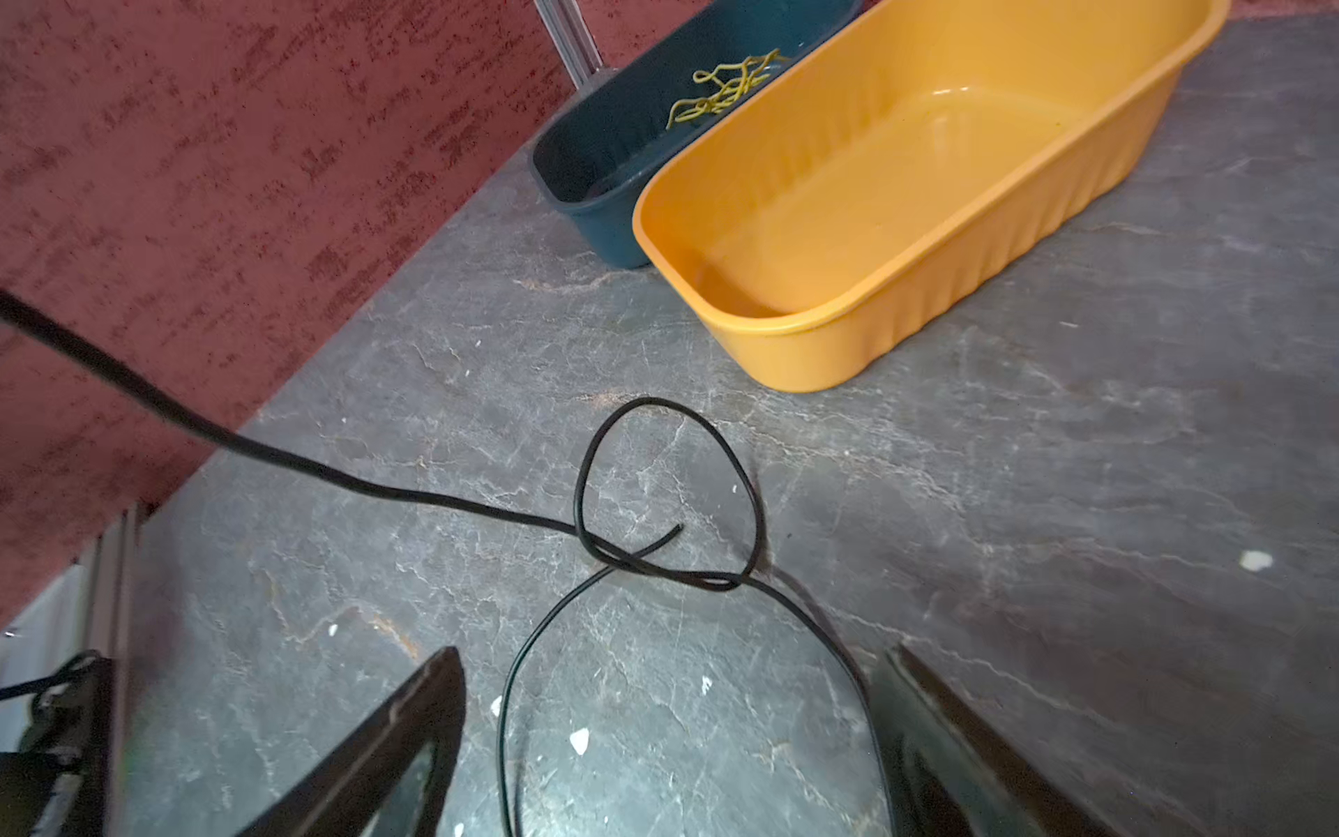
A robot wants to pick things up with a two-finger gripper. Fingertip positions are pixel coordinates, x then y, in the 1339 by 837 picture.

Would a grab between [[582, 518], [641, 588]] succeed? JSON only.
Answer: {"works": false, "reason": "slips"}

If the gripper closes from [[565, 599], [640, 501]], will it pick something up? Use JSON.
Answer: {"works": true}

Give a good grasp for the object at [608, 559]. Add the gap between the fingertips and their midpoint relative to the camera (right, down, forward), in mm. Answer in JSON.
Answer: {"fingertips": [[582, 561], [614, 525]], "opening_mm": 24, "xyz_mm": [-32, 66, 243]}

